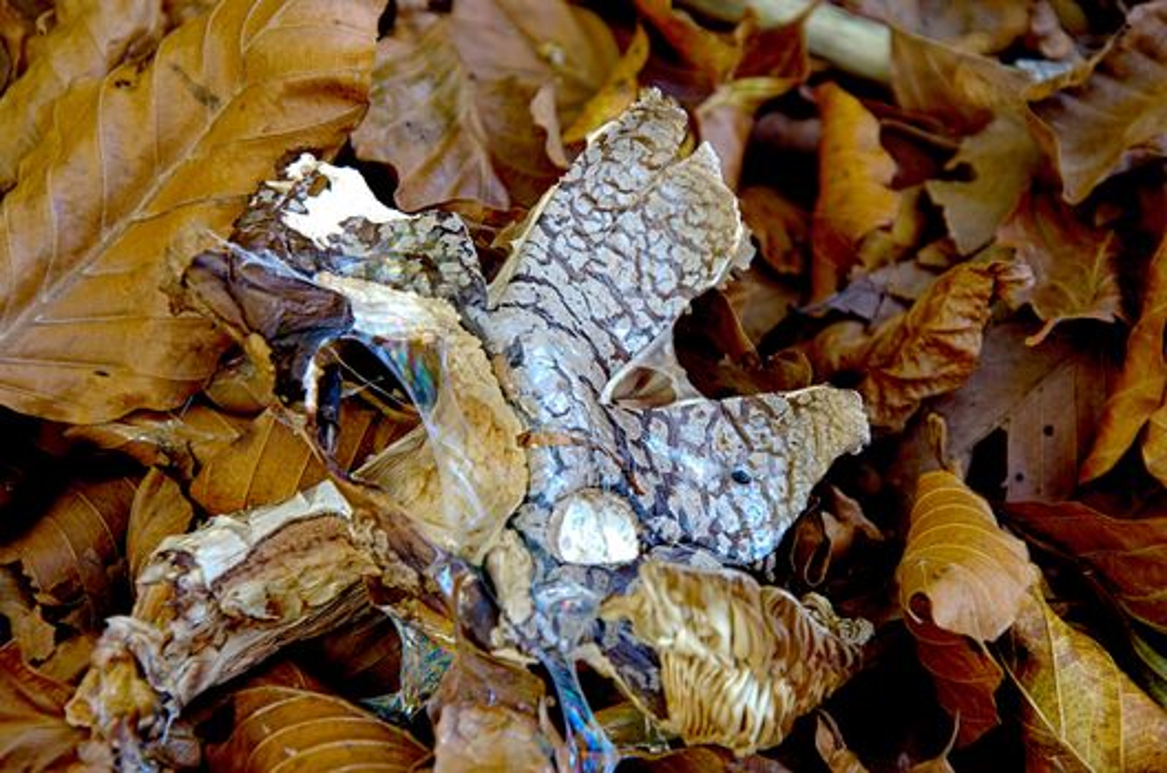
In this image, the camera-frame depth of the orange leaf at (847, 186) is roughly 21 inches.
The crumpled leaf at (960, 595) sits 16 inches from the camera.
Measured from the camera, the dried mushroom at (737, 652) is 14 inches away.
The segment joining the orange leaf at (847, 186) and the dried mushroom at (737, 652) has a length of 8 inches.
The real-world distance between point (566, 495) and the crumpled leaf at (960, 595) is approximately 3 inches.
